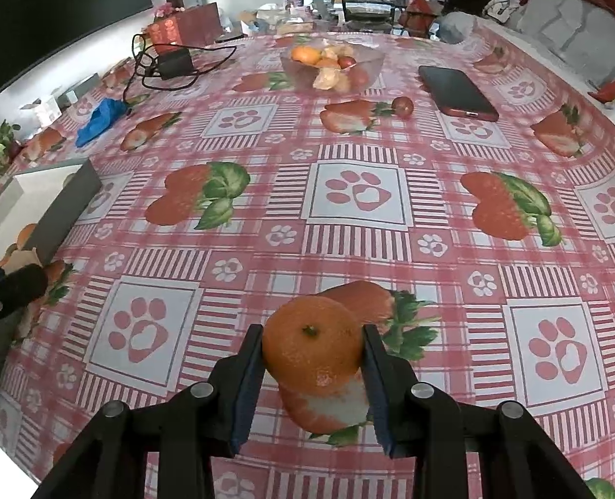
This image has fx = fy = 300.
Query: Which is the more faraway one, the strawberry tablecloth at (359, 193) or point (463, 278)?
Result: the strawberry tablecloth at (359, 193)
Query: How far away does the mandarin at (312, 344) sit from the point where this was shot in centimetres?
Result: That's 9.6 centimeters.
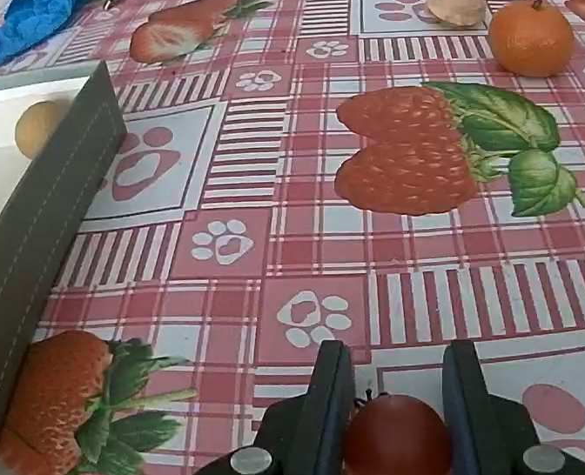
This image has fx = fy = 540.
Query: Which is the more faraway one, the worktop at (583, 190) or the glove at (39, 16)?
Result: the glove
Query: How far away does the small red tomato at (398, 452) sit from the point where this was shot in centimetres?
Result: That's 9.3 centimeters.
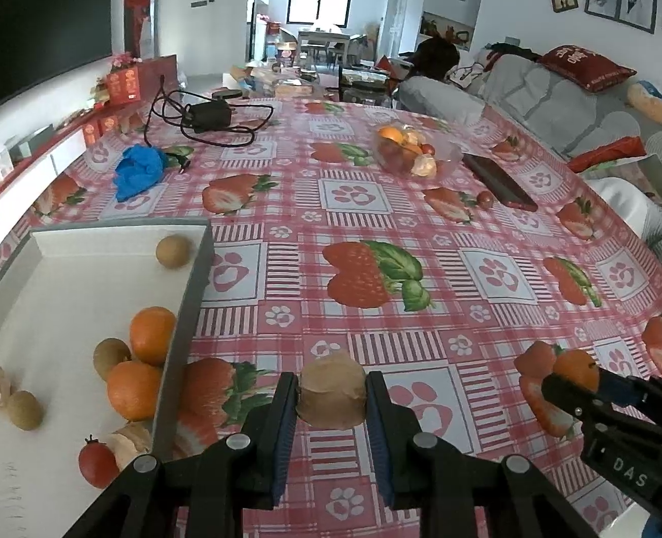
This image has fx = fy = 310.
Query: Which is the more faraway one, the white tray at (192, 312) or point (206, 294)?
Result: point (206, 294)
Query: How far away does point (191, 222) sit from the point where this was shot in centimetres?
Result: That's 22.5 centimeters.
